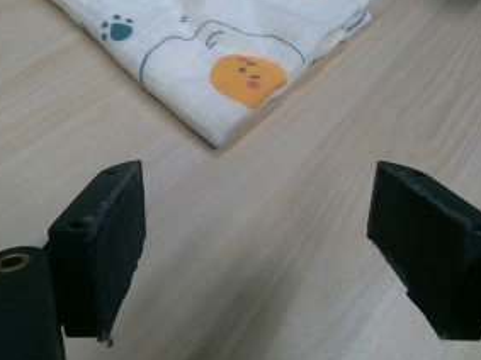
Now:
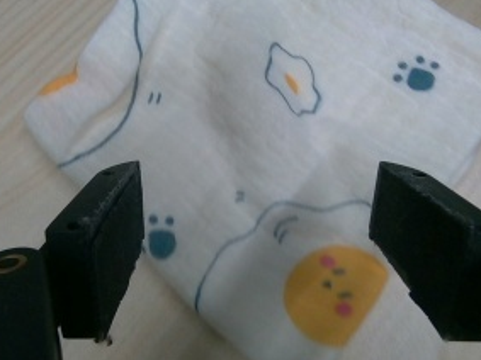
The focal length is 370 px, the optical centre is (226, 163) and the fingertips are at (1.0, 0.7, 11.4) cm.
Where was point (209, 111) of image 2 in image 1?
out of view
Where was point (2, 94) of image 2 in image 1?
out of view
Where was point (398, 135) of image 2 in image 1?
[298, 9]
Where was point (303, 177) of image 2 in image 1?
[230, 15]
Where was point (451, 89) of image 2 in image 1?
out of view
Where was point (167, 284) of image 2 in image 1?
[119, 65]
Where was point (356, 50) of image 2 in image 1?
out of view
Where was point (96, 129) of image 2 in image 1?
out of view
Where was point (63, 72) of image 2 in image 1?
out of view
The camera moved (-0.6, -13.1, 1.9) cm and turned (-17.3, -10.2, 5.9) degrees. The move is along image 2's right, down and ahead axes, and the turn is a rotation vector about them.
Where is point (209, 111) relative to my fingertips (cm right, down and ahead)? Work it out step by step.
Same point in image 1: out of view, so can't triangulate
Depth ≈ 14.1 cm
Right of the camera = (x - centre x) × depth / focal length = (209 - 226) × 14.1 / 370 = -0.6 cm
Down from the camera = (y - centre y) × depth / focal length = (111 - 163) × 14.1 / 370 = -2.0 cm
From the fingertips = (right, down, depth) - fingertips = (-0.6, -2.0, 14.1) - (1.0, 0.7, 11.4) = (-1.6, -2.7, 2.7) cm
Between the fingers? no
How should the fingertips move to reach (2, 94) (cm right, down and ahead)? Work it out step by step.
Same point in image 1: out of view, so can't triangulate
Depth ≈ 15.7 cm
Right of the camera = (x - centre x) × depth / focal length = (2 - 226) × 15.7 / 370 = -9.5 cm
Down from the camera = (y - centre y) × depth / focal length = (94 - 163) × 15.7 / 370 = -2.9 cm
From the fingertips = (right, down, depth) - fingertips = (-9.5, -2.9, 15.7) - (1.0, 0.7, 11.4) = (-10.5, -3.6, 4.3) cm
Between the fingers? no
